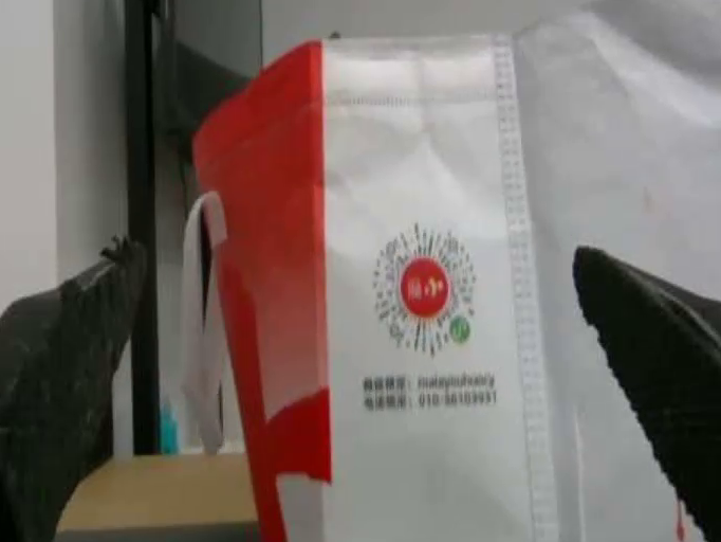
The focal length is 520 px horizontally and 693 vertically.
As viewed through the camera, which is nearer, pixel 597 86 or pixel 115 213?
pixel 597 86

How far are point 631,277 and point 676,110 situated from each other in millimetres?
166

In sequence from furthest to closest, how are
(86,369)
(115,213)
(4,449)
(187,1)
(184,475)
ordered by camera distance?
(115,213) → (187,1) → (184,475) → (86,369) → (4,449)

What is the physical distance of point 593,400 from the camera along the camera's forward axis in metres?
0.23

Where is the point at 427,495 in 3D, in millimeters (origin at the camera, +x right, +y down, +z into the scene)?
(28, 73, 225)

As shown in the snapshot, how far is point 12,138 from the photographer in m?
0.80

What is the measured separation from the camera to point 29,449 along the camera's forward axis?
7.3 cm

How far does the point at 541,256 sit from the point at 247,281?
14.8 cm

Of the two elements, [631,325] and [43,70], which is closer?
[631,325]

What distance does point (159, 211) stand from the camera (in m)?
1.00

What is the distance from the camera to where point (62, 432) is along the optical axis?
0.08 meters

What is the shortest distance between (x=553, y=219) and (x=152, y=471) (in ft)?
2.19

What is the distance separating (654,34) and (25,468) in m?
0.27

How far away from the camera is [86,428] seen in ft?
0.29

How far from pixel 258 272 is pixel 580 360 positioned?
0.518 ft

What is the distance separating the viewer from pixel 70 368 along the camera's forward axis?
84mm

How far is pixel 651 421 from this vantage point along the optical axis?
0.10 meters

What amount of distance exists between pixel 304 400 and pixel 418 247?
0.07m

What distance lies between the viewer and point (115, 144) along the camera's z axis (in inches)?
39.84

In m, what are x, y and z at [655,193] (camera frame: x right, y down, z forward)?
(0.129, -0.026, 0.235)

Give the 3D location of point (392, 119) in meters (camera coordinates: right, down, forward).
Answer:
(0.015, -0.056, 0.254)

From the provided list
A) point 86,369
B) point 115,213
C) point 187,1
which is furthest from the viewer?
point 115,213

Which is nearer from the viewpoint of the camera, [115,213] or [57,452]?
[57,452]
